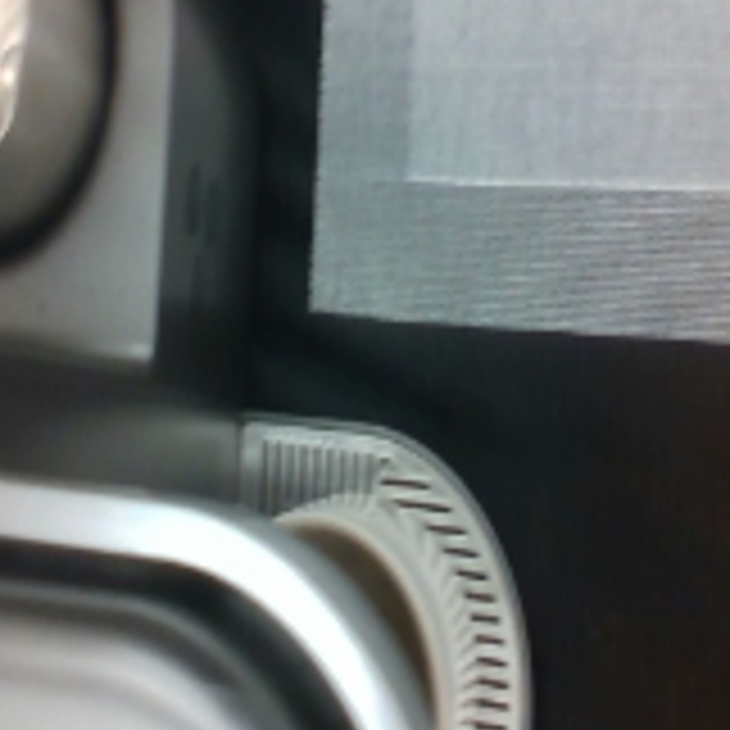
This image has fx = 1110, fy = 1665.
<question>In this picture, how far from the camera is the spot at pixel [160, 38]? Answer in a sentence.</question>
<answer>The range from the camera to the spot at pixel [160, 38] is 0.372 metres.</answer>
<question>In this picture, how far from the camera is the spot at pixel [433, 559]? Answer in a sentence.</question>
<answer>The range from the camera to the spot at pixel [433, 559] is 0.455 metres.</answer>
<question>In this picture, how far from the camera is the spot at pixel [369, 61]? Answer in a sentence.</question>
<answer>The range from the camera to the spot at pixel [369, 61] is 0.498 metres.</answer>
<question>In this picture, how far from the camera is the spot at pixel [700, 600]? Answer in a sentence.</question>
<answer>The range from the camera to the spot at pixel [700, 600] is 0.467 metres.</answer>
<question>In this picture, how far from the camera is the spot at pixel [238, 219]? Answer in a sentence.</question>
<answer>The range from the camera to the spot at pixel [238, 219] is 0.461 metres.</answer>
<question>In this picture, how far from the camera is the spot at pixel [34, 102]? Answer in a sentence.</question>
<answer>The range from the camera to the spot at pixel [34, 102] is 0.333 metres.</answer>
